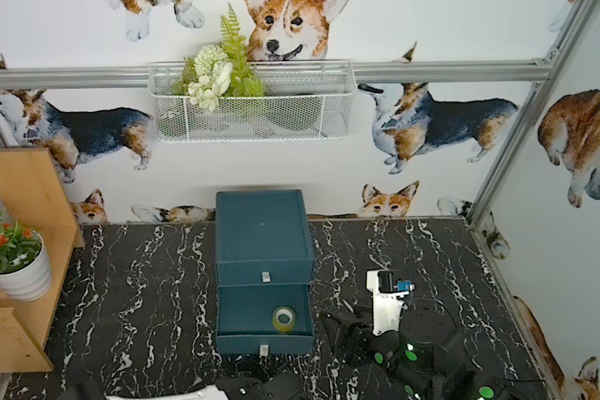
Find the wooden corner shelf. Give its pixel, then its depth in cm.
(8, 334), 83.9 cm
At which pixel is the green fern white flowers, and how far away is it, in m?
(214, 72), 0.804 m
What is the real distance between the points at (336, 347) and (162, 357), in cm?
44.8
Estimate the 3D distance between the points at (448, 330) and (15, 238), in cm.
79.6
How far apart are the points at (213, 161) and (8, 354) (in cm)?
62.7
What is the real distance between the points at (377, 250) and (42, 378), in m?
0.840
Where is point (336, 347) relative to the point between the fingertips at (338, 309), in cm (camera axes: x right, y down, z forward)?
-1.9, 4.7, -7.7
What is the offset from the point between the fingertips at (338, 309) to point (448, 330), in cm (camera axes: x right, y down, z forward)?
8.5, 0.3, -20.6
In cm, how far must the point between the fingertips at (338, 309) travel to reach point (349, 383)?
27.0
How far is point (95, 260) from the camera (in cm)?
116.2
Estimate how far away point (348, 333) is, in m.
0.657
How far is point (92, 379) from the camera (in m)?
0.956
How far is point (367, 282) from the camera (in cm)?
66.6
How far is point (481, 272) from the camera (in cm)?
113.0
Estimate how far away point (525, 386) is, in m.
0.938
